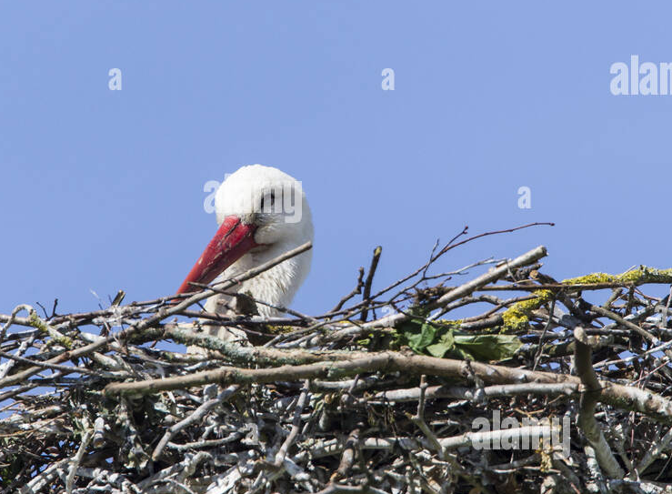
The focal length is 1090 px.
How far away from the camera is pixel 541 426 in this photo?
310cm

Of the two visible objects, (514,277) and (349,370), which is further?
(514,277)

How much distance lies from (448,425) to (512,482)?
0.24 metres

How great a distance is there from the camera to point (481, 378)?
3.01 meters

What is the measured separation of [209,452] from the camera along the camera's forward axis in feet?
10.4

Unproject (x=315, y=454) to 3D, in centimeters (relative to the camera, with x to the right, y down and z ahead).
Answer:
(-6, 59, 311)

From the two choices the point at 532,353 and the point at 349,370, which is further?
the point at 532,353

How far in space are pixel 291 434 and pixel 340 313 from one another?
0.40m

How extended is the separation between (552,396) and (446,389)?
0.96 ft

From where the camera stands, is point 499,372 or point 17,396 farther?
point 17,396

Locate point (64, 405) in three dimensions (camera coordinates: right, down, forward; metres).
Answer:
(-0.88, 0.51, 3.46)

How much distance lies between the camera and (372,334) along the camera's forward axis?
3.19 meters

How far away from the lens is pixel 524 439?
3.03m

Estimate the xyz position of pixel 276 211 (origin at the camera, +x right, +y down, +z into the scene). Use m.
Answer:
(-0.29, -0.18, 5.39)

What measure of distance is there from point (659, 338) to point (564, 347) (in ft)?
1.16

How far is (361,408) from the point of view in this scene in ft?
10.3

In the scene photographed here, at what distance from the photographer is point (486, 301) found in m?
3.45

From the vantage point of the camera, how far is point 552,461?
3.09 metres

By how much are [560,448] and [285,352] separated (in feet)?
2.66

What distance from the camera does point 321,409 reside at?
10.3 feet

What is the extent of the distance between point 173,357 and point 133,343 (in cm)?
16
